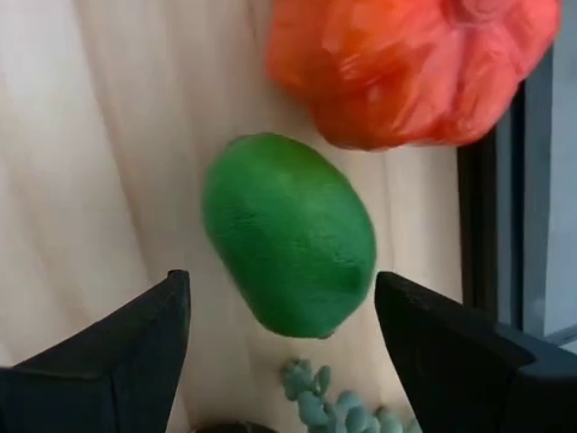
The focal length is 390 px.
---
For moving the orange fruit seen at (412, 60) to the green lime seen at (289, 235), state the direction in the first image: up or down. Down.
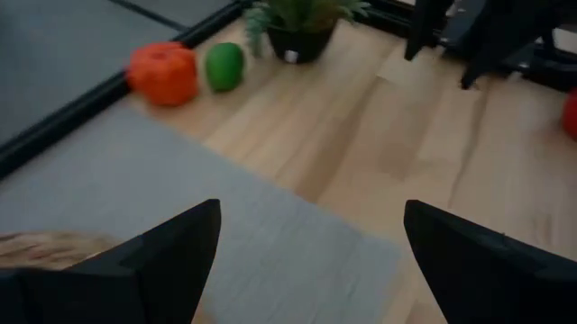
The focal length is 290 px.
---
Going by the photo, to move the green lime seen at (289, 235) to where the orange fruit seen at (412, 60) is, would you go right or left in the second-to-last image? Right.
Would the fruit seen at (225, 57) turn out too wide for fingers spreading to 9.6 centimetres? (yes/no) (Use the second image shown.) No.
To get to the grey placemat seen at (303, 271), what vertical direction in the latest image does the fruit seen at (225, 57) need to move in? Down.
